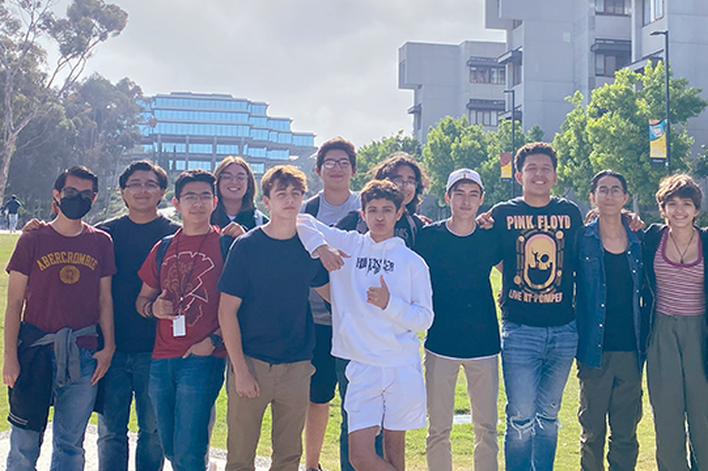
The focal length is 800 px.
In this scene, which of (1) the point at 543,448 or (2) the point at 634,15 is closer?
(1) the point at 543,448

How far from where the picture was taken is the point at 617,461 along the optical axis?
15.8 feet

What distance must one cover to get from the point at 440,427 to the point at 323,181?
68.4 inches

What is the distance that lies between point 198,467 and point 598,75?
2131 inches

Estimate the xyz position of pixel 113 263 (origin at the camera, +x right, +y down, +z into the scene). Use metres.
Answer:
(-1.38, 0.16, 4.75)

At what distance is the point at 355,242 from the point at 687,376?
213cm

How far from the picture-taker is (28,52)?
54714 mm

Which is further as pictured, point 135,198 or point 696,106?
point 696,106

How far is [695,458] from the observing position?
4.70 metres

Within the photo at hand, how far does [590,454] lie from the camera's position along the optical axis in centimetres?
494

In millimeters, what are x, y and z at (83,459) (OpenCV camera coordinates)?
(-1496, 1242, 4658)

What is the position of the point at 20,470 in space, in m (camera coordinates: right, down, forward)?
(-1.75, 1.23, 4.45)

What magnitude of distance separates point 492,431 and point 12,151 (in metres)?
55.3

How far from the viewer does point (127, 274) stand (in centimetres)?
493

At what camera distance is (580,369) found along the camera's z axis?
494 cm

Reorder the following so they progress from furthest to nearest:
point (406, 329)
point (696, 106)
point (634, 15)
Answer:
point (634, 15)
point (696, 106)
point (406, 329)

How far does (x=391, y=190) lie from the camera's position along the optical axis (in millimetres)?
4544

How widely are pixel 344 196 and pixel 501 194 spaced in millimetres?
49728

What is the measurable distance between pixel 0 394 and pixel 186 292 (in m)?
4.72

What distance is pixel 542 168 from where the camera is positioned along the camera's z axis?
494 centimetres

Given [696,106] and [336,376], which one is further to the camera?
[696,106]

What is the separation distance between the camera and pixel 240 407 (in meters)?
4.42

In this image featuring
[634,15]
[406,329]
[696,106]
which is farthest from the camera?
[634,15]
